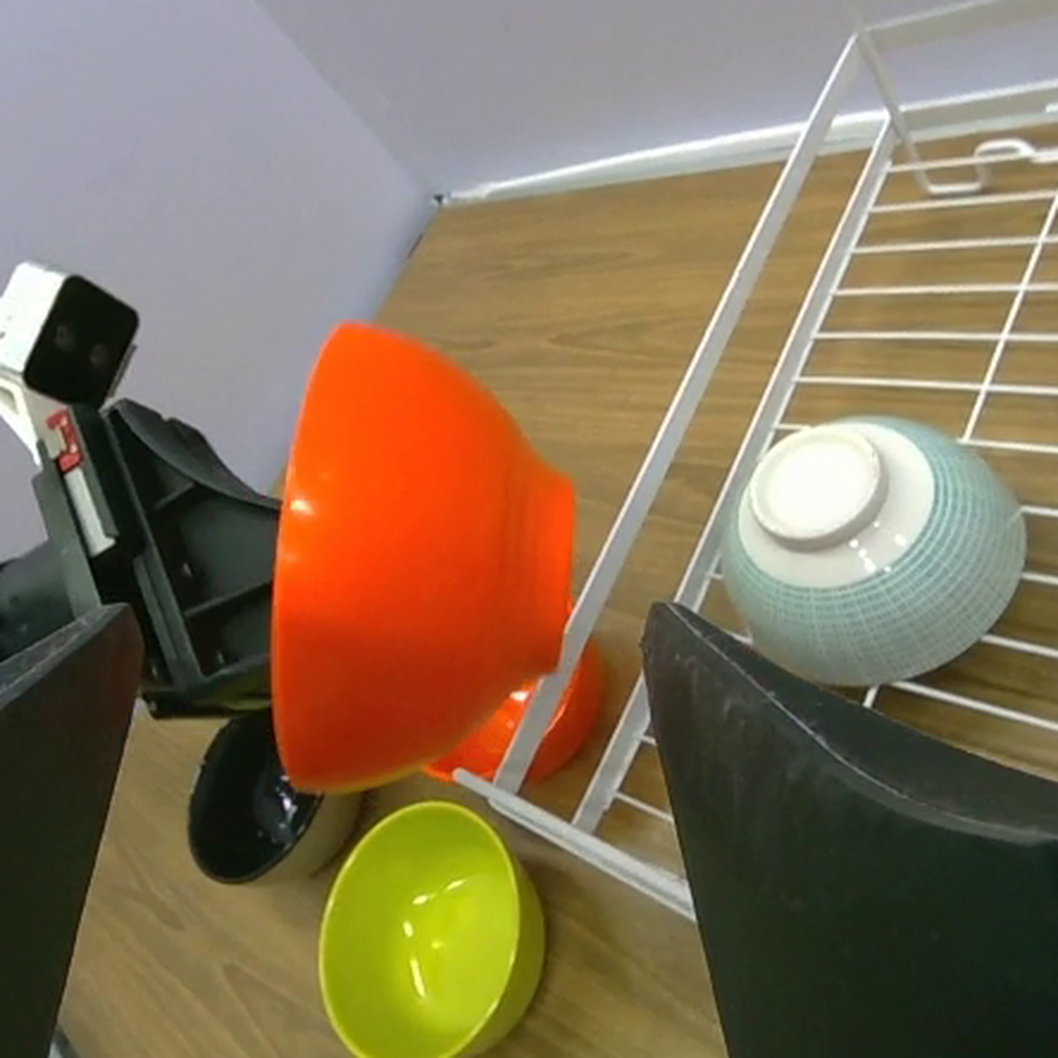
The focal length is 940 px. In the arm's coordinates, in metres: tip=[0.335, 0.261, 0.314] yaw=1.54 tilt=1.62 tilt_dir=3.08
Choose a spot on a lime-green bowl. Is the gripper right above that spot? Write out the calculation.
Lime-green bowl: at (432, 942)
Where the gripper would land: (925, 1024)
Offset right in the picture ≈ -0.206 m
Offset up in the picture ≈ 0.068 m
Picture right, in the arm's axes = (cos(yaw), sin(yaw)) = (cos(1.54), sin(1.54)) = (0.031, 1.000)
Picture up, in the arm's axes = (-sin(yaw), cos(yaw)) = (-1.000, 0.031)
Move = offset right * picture right + offset up * picture up = -0.206 * (0.031, 1.000) + 0.068 * (-1.000, 0.031) = (-0.074, -0.204) m
New position = tip + move = (0.335, 0.261) + (-0.074, -0.204) = (0.261, 0.057) m
Length of the move = sqrt((-0.074)^2 + (-0.204)^2) = 0.217 m
Lined up (within 0.02 m)? 0.217 >= 0.02, so no
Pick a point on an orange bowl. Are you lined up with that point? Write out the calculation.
Orange bowl: at (427, 523)
Where the gripper would land: (925, 1024)
Offset right in the picture ≈ -0.002 m
Offset up in the picture ≈ 0.034 m
Picture right, in the arm's axes = (cos(yaw), sin(yaw)) = (cos(1.54), sin(1.54)) = (0.031, 1.000)
Picture up, in the arm's axes = (-sin(yaw), cos(yaw)) = (-1.000, 0.031)
Move = offset right * picture right + offset up * picture up = -0.002 * (0.031, 1.000) + 0.034 * (-1.000, 0.031) = (-0.034, -0.001) m
New position = tip + move = (0.335, 0.261) + (-0.034, -0.001) = (0.301, 0.260) m
Length of the move = sqrt((-0.034)^2 + (-0.001)^2) = 0.034 m
Lined up (within 0.02 m)? 0.034 >= 0.02, so no
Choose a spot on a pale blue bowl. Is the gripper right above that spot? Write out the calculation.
Pale blue bowl: at (866, 582)
Where the gripper would land: (925, 1024)
Offset right in the picture ≈ 0.046 m (measured parallel to the ground, though from here the point appears left of the landing spot)
Offset up in the picture ≈ 0.115 m
Picture right, in the arm's axes = (cos(yaw), sin(yaw)) = (cos(1.54), sin(1.54)) = (0.031, 1.000)
Picture up, in the arm's axes = (-sin(yaw), cos(yaw)) = (-1.000, 0.031)
Move = offset right * picture right + offset up * picture up = 0.046 * (0.031, 1.000) + 0.115 * (-1.000, 0.031) = (-0.114, 0.050) m
New position = tip + move = (0.335, 0.261) + (-0.114, 0.050) = (0.221, 0.311) m
Length of the move = sqrt((-0.114)^2 + 0.050^2) = 0.124 m
Lined up (within 0.02 m)? 0.124 >= 0.02, so no
